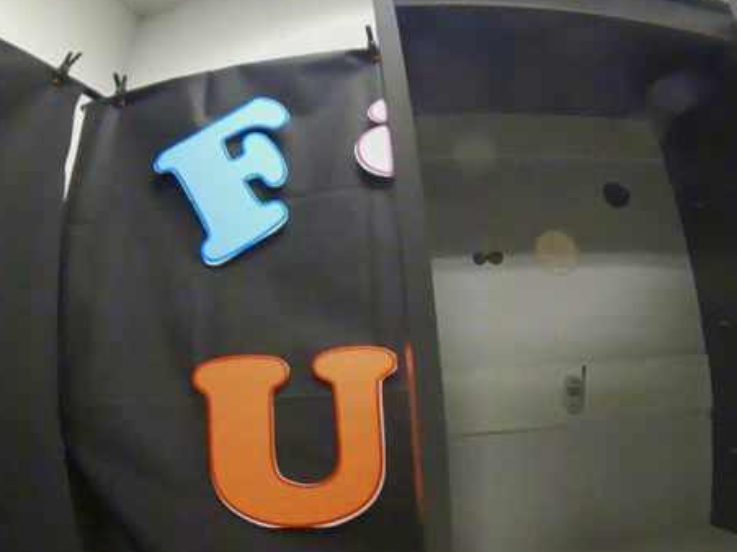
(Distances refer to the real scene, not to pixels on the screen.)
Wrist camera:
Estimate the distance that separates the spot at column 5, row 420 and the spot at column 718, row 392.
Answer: It's about 103.6 cm.
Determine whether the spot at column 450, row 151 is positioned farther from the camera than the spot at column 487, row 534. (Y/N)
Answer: Y
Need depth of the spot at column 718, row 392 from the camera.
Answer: 51.0 cm from the camera.
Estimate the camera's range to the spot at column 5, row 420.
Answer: 66.2 cm.
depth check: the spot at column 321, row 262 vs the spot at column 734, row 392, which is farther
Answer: The spot at column 321, row 262 is the farther one.
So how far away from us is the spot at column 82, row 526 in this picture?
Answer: The spot at column 82, row 526 sits about 71.2 cm away.
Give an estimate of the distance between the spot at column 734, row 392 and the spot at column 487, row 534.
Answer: Approximately 34.9 cm.
